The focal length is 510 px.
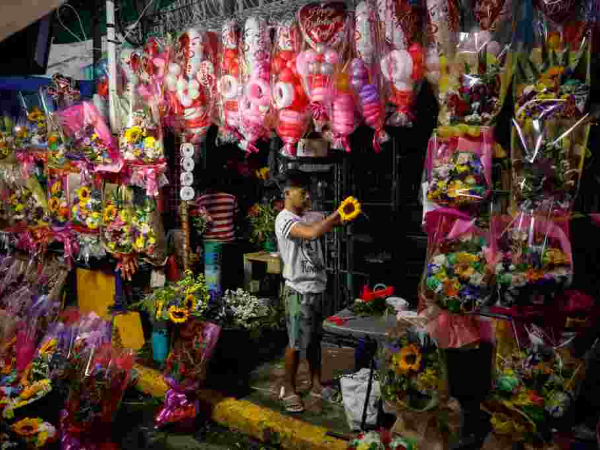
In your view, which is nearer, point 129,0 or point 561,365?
point 561,365

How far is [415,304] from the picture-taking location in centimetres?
531

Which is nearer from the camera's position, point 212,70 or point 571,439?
point 571,439

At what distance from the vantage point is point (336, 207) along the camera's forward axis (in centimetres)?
590

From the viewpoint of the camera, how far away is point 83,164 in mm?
5810

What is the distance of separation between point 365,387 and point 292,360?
31.8 inches

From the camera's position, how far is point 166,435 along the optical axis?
442cm

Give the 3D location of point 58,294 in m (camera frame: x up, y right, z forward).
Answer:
(-0.79, -2.76, 5.83)

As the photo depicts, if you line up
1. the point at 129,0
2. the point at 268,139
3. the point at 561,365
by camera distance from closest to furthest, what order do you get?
the point at 561,365
the point at 268,139
the point at 129,0

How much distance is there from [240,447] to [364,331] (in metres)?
1.48

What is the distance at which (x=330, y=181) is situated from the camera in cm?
609

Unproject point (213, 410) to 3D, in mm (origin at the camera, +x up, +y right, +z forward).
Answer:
(-1696, -791, 4685)

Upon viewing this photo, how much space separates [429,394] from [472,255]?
0.86 meters

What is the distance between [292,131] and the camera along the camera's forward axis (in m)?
4.30

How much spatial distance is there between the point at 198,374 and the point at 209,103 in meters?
2.54

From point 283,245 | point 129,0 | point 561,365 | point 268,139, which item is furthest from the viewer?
point 129,0

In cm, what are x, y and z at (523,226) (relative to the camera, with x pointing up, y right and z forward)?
(-1, 130, 296)

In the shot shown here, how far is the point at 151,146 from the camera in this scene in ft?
17.1

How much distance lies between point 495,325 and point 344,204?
4.35 feet

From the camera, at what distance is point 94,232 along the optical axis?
226 inches

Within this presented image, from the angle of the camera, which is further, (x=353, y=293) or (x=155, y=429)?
(x=353, y=293)

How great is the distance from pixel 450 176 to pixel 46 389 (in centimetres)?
294

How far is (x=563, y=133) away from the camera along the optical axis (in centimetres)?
287
